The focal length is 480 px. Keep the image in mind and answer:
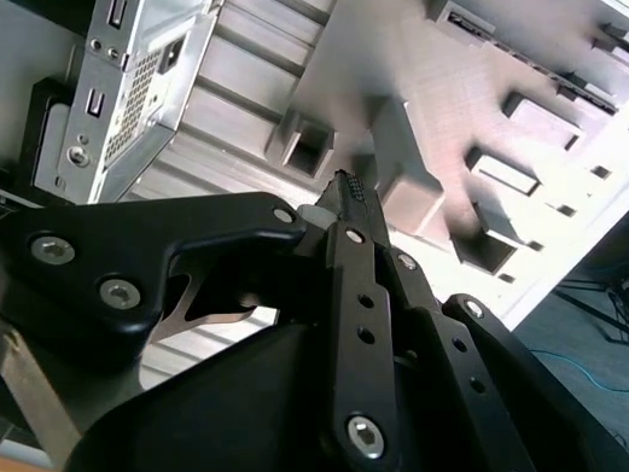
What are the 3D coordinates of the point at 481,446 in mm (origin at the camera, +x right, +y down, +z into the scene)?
(25, 32, 72)

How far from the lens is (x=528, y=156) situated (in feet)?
1.200

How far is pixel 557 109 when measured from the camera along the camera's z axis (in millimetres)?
345

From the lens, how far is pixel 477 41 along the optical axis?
0.301 m

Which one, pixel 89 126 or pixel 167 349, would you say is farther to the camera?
pixel 167 349

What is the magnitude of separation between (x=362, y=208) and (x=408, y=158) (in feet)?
0.370

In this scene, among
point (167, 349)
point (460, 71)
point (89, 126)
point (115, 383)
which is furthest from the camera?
point (167, 349)

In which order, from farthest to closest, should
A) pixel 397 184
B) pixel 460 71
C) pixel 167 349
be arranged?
pixel 167 349 → pixel 460 71 → pixel 397 184

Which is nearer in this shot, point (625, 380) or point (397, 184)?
point (397, 184)

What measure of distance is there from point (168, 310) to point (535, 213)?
37.1 cm

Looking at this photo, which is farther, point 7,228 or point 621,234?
point 621,234

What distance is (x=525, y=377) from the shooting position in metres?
0.104

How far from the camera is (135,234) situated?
0.290 feet

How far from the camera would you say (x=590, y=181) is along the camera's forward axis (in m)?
0.382

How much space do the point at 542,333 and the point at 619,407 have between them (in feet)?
1.778

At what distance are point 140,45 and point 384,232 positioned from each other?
0.408 feet

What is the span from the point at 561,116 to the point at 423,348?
12.37 inches

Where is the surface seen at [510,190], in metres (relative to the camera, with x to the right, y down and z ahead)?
(0.156, -0.037, 0.380)

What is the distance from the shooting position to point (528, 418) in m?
0.099

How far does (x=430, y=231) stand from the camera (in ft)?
1.329

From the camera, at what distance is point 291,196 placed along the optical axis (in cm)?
40.0

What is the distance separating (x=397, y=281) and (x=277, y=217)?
3.4 cm

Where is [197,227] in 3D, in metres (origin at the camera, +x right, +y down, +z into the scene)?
(-0.024, -0.002, 0.098)
